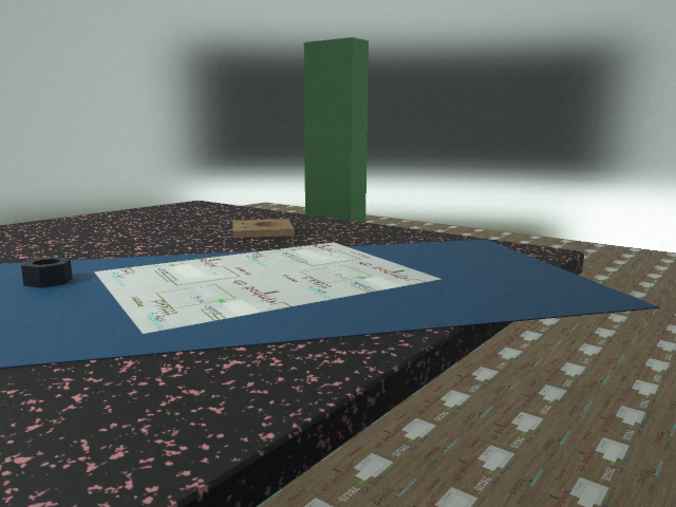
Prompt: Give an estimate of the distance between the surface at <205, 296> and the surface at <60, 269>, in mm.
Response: 152 mm.

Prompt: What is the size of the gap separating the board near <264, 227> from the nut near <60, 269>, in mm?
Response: 249 mm.

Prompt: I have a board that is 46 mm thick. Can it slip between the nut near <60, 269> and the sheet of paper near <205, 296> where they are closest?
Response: No.

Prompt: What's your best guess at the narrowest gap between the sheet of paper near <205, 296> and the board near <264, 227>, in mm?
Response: 71 mm.

